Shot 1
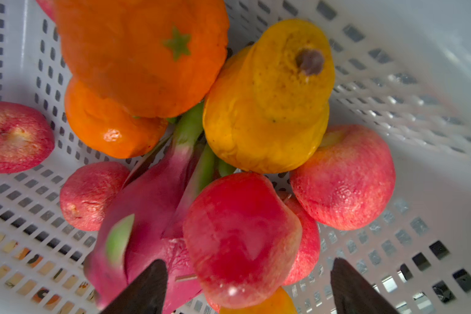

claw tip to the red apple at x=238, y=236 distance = 1.9 cm
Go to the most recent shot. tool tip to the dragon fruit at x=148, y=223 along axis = 3.0 cm
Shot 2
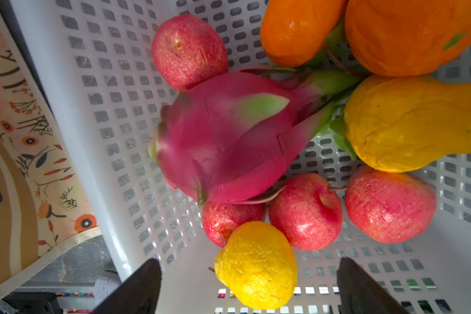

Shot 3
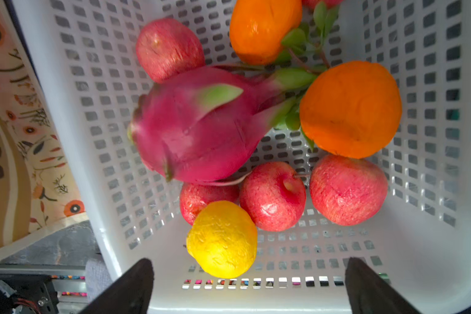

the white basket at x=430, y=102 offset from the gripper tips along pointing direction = 6.7 cm
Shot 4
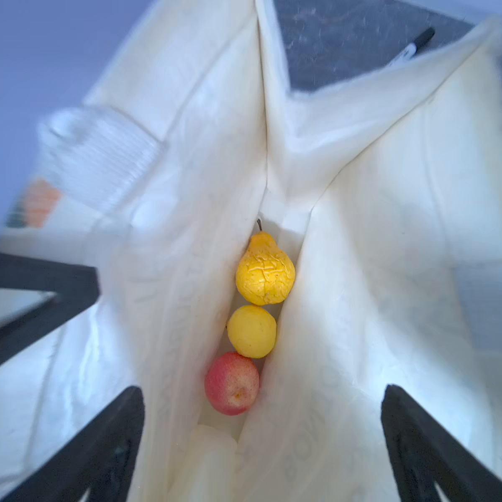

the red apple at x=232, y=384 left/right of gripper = left
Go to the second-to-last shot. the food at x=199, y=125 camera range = 14.0 cm
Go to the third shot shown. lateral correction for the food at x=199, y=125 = left by 3.1 cm
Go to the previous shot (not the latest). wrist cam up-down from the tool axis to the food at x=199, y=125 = up by 4.0 cm
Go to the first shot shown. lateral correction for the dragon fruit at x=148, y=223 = left
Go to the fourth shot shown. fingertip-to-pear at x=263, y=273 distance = 21.6 cm
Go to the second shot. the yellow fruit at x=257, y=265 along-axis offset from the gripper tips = 2.7 cm
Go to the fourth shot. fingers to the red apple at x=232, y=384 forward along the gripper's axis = 14.0 cm
